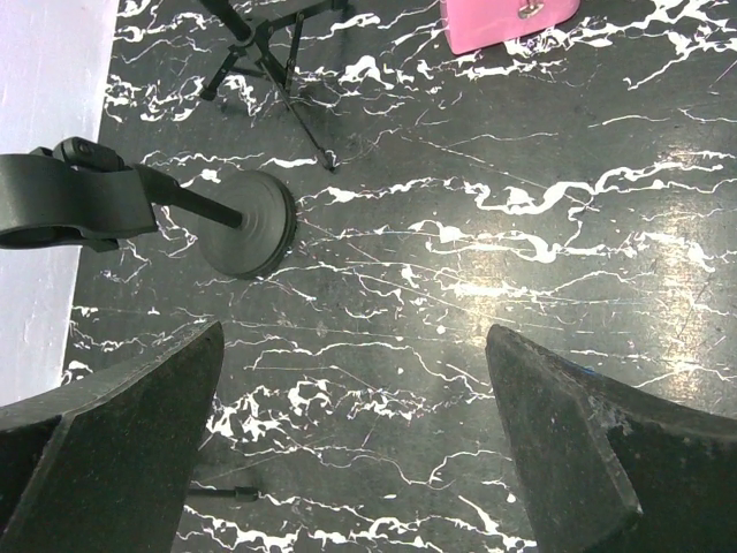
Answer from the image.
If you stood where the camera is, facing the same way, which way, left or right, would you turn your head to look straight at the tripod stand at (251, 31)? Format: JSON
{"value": "left"}
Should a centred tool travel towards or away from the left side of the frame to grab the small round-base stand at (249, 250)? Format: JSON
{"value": "towards"}
